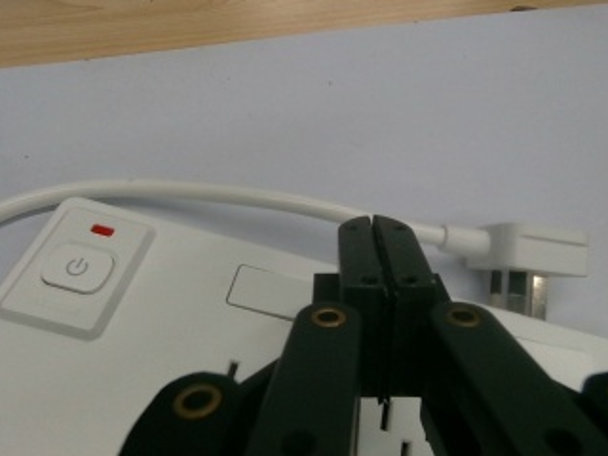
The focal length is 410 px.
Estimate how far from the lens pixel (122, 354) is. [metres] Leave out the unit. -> 0.114
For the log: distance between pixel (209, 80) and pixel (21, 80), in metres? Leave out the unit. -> 0.085
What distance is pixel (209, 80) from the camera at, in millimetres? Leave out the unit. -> 216
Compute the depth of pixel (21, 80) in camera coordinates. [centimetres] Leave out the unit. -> 20.0
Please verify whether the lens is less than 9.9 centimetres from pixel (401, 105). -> No.
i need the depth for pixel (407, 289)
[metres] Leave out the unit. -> 0.075
